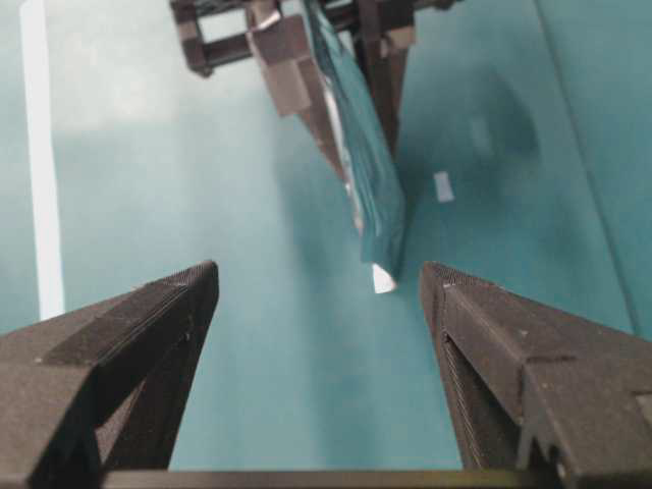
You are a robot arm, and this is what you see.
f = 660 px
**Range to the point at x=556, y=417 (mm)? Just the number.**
77

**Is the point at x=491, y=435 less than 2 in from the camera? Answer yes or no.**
No.

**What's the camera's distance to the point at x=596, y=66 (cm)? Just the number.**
41.2

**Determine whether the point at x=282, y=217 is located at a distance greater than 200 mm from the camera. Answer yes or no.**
Yes.

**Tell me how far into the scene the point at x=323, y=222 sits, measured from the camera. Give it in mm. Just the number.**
407

